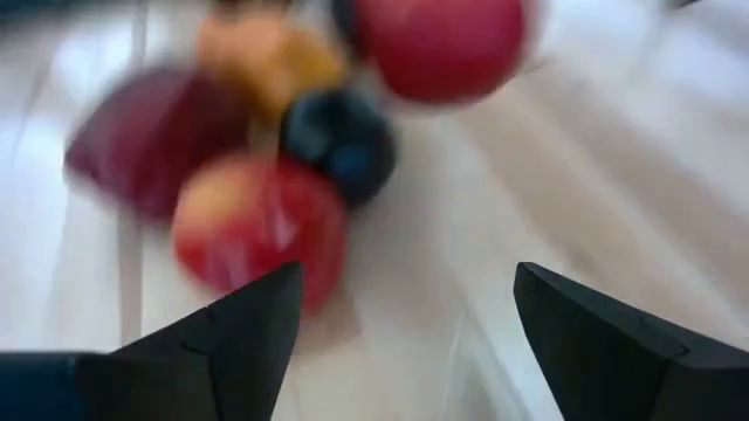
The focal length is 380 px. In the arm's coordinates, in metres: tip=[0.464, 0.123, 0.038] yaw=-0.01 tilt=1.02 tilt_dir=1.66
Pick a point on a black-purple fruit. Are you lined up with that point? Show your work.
Black-purple fruit: pixel (339, 139)
Where the gripper would land if lowered vertically: (420, 335)
Offset right in the picture ≈ -0.026 m
Offset up in the picture ≈ 0.067 m
Picture right, in the arm's axes = (cos(yaw), sin(yaw)) = (cos(-0.01), sin(-0.01)) = (1.000, -0.010)
Picture up, in the arm's axes = (-sin(yaw), cos(yaw)) = (0.010, 1.000)
Move = offset right · picture right + offset up · picture up = -0.026 · (1.000, -0.010) + 0.067 · (0.010, 1.000) = (-0.025, 0.067) m
Target = tip + move = (0.464, 0.123) + (-0.025, 0.067) = (0.439, 0.190) m
Length of the move = √((-0.025)² + 0.067²) = 0.072 m
Lined up (within 0.02 m)? 0.072 ≥ 0.02, so no
